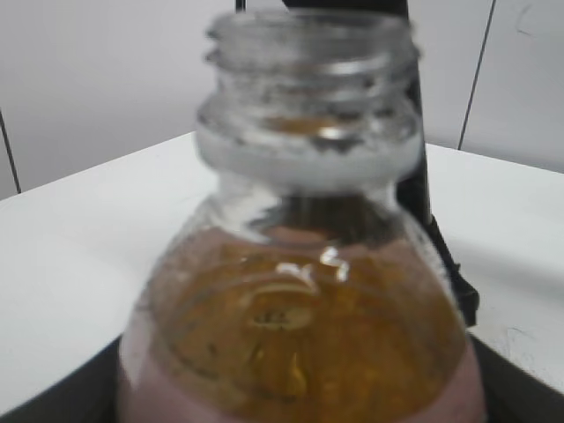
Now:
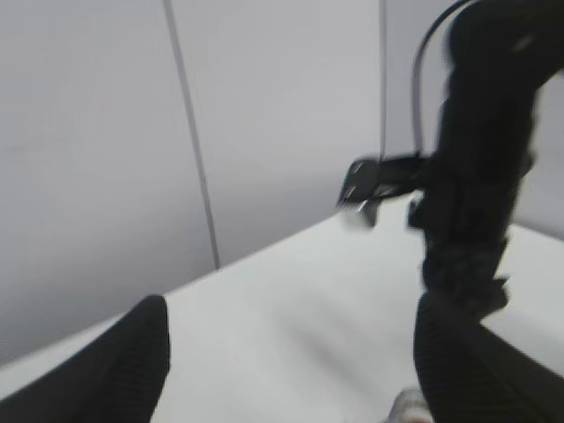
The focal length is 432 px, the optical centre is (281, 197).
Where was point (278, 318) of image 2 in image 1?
[99, 220]
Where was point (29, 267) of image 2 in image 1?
out of view
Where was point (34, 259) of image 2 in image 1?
out of view
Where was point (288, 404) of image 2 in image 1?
[101, 316]
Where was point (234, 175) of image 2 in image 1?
[40, 58]
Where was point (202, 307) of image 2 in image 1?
out of view
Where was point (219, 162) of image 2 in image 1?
[14, 33]
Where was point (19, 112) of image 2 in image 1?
out of view
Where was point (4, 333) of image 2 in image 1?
out of view
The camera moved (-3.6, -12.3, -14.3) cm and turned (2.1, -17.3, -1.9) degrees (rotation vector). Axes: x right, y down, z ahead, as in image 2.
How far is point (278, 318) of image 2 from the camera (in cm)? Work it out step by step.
Match in image 1: (99, 220)
Lens distortion: small
With the camera's turn undone = (99, 220) rotated by (-2.1, 17.3, 1.9) degrees = (238, 230)
Disparity in y = 230 − 318 = -88 px
Pixels from centre = 230 − 197 = 33 px
Depth = (focal length × move down − pixels from centre × move ahead) ÷ disparity = (432 × (-12.3) − 33 × (-14.3)) ÷ (-88) = (-5313.6 − (-471.9)) ÷ (-88) = -4841.7 ÷ (-88) = 55.0 cm
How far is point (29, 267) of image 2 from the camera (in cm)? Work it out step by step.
Match in image 1: out of view, so can't triangulate
Estimated depth ≈ 61.0 cm
